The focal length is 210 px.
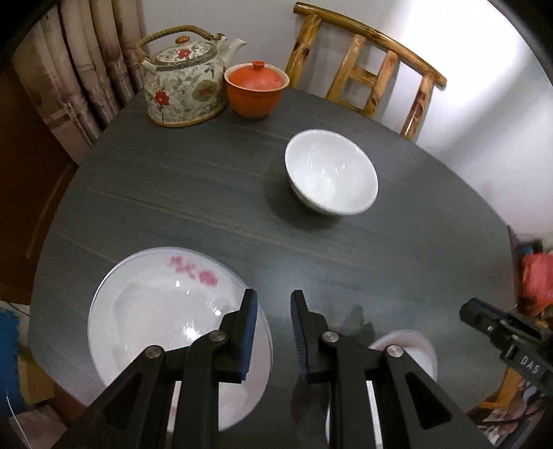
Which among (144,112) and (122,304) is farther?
(144,112)

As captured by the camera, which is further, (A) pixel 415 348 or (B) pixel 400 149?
(B) pixel 400 149

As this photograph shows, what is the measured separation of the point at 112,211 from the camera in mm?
206

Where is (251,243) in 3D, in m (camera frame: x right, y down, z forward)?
(-0.023, 0.006, 0.228)

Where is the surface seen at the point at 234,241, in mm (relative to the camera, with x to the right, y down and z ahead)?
(-41, 4, 225)

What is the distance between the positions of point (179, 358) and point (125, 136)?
0.325 m

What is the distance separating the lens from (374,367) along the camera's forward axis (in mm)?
60

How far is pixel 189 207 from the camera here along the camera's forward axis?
0.227 meters

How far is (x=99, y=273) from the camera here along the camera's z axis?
18.3cm

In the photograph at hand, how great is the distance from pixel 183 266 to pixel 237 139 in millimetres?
189

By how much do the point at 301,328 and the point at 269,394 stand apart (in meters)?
0.160

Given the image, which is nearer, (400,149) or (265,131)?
(265,131)

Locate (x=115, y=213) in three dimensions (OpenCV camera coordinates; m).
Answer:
(-0.193, -0.030, 0.207)

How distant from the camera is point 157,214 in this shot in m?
0.217

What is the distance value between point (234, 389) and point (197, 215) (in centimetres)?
18.4

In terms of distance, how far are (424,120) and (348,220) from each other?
0.530m

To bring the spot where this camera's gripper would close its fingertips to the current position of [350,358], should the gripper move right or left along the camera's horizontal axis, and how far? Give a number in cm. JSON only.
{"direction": "right", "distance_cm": 2.8}

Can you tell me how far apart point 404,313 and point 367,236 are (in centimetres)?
12.1

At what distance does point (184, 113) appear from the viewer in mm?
239

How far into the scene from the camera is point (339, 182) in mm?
244

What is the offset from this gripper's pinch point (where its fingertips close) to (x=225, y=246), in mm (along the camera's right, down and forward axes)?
(-49, -26, 91)

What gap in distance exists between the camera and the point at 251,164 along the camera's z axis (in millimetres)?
259

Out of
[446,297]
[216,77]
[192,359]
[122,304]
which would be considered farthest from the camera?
[446,297]

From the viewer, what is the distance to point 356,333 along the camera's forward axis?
0.217m

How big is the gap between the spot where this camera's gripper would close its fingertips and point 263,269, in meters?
0.092

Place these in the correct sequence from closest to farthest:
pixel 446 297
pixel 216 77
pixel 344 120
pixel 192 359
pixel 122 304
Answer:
pixel 192 359 → pixel 122 304 → pixel 216 77 → pixel 446 297 → pixel 344 120

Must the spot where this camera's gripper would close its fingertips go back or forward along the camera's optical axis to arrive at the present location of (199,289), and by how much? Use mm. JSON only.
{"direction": "forward", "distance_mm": 52}
